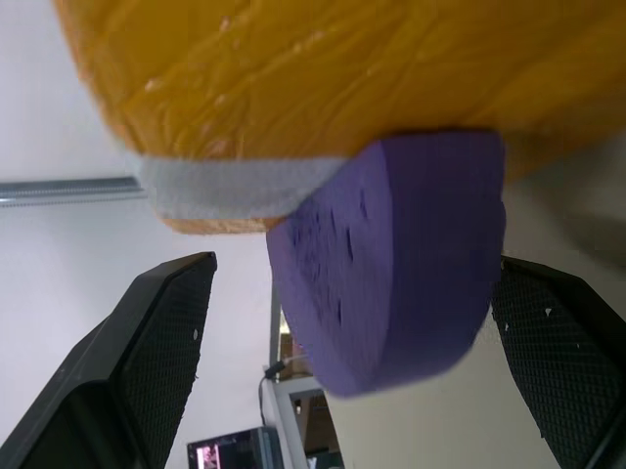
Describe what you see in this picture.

A purple foam-like piece with small slits sits between two black gripper fingers, next to a shiny orange-yellow wrapped object with a grey band, with pale surfaces and a dark device with a lit screen in the background.

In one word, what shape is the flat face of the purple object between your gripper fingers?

Semicircle

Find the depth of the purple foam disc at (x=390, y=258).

2.4 inches.

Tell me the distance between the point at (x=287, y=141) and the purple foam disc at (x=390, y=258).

1.0 inches.

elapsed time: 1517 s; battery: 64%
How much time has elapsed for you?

1517 seconds

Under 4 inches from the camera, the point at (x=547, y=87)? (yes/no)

Yes.

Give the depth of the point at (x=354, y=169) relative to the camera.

2.5 inches.

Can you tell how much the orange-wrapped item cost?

No, I can't tell its price from the photo.

